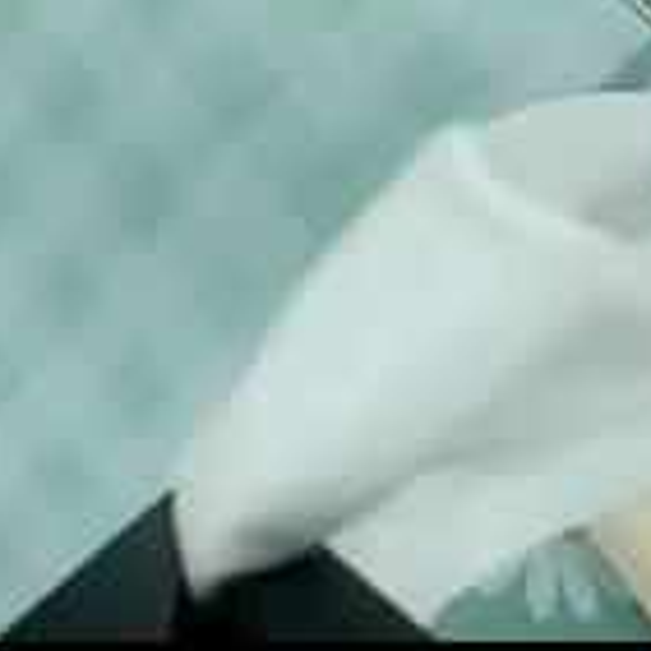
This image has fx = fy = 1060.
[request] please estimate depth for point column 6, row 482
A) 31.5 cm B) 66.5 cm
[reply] B)
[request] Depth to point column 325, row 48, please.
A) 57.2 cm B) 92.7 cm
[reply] A)
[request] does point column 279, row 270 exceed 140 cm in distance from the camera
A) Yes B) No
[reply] B)
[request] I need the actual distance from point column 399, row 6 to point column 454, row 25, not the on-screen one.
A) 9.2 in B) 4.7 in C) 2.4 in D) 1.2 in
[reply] D)
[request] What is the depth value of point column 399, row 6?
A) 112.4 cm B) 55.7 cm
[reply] B)
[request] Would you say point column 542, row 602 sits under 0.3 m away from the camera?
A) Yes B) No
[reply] B)
